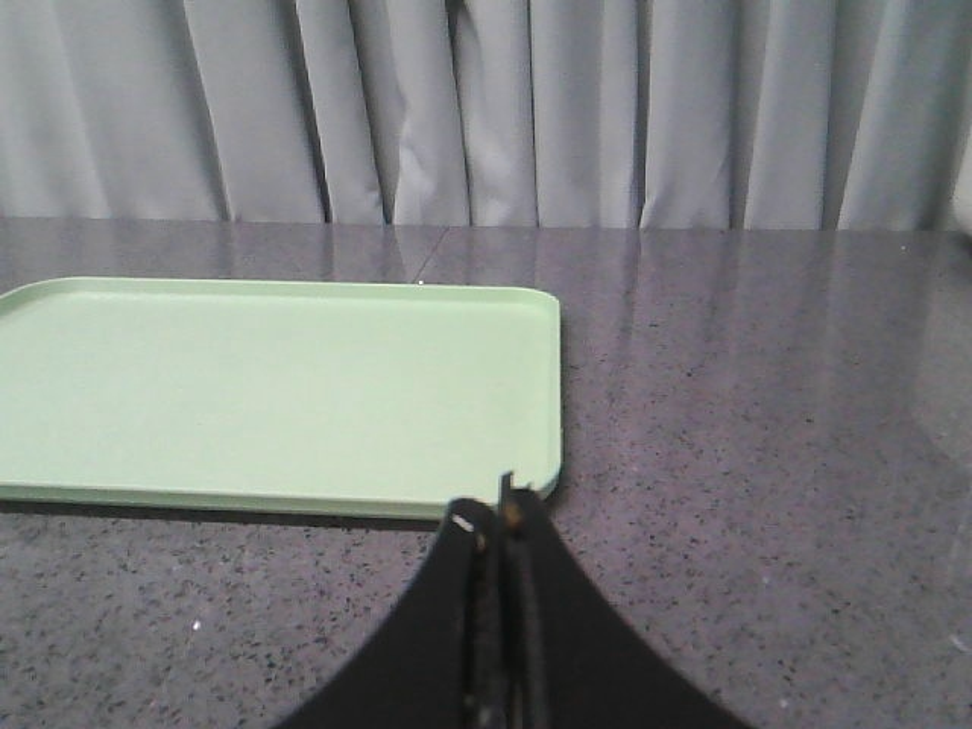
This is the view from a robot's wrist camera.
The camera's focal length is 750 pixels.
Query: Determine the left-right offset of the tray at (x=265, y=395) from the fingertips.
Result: Looks like 11.7 cm left.
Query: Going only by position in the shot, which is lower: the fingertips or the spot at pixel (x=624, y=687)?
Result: The spot at pixel (x=624, y=687) is lower in the shot.
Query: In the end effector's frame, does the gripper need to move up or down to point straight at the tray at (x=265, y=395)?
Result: You'd move down.
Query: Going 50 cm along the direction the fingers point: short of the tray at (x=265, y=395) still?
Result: Nope
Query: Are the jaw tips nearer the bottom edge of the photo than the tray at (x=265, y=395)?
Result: Yep.
